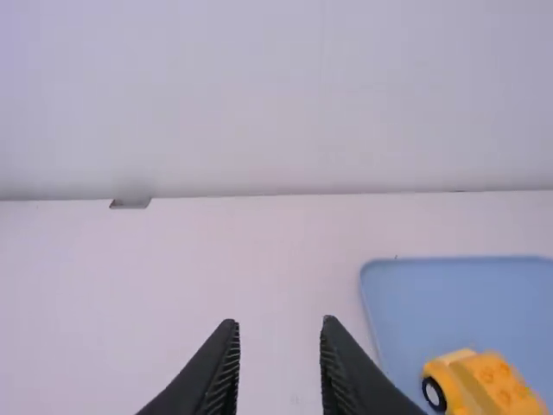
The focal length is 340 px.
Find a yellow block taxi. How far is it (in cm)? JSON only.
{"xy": [488, 384], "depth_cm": 25.3}
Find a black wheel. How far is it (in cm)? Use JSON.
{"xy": [434, 393], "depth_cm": 29.1}
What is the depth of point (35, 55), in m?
0.480
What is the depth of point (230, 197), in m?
0.590
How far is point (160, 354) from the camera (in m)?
0.345
